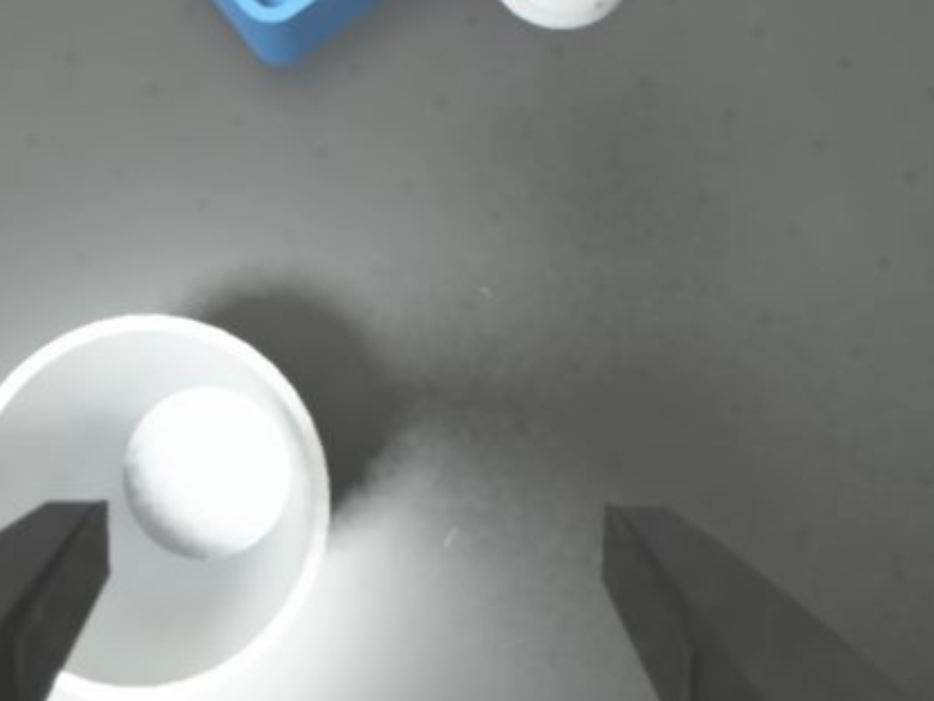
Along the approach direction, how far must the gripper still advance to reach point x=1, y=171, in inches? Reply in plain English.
The approach depth from the fingertips to point x=1, y=171 is about 7.8 inches.
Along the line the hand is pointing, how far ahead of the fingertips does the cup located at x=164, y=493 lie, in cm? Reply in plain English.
Depth-wise, along the approach, the cup located at x=164, y=493 lies in front of the fingers by 15.8 centimeters.
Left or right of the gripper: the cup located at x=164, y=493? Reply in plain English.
Relative to the end effector, the cup located at x=164, y=493 falls on the left.
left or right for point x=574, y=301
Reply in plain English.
Point x=574, y=301 lies to the gripper's right.
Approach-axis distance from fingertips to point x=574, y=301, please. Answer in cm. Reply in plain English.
Depth-wise, along the approach, point x=574, y=301 lies in front of the fingers by 18.2 centimeters.
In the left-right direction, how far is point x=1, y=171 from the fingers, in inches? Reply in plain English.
In the left-right direction, point x=1, y=171 is displaced from the claw by 4.9 inches to the left.
